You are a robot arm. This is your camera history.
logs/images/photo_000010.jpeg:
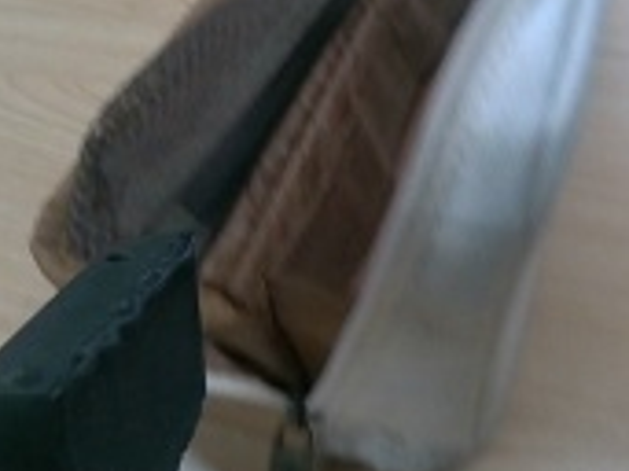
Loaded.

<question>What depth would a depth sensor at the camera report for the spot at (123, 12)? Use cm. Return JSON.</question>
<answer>{"result_cm": 33.4}</answer>
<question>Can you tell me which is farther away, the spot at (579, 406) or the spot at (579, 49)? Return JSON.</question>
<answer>{"result": "spot at (579, 406)"}</answer>
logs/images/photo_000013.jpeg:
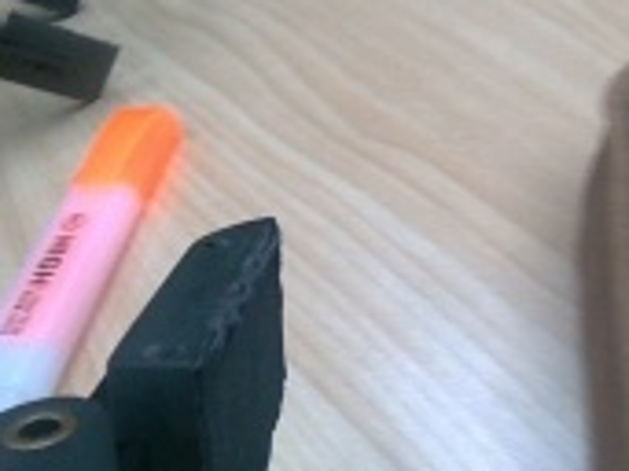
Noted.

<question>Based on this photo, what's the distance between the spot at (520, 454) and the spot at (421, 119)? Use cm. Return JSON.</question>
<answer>{"result_cm": 12.8}</answer>
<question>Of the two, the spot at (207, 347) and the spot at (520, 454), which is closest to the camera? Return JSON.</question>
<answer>{"result": "spot at (207, 347)"}</answer>
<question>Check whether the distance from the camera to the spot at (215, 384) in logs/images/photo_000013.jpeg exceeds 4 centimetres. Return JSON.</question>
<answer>{"result": true}</answer>
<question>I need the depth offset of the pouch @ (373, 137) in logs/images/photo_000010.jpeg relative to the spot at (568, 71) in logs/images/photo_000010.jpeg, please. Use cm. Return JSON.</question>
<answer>{"result_cm": 7.0}</answer>
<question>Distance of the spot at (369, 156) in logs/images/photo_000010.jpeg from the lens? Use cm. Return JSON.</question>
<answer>{"result_cm": 18.0}</answer>
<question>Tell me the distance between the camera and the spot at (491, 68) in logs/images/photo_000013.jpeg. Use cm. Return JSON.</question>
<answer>{"result_cm": 28.3}</answer>
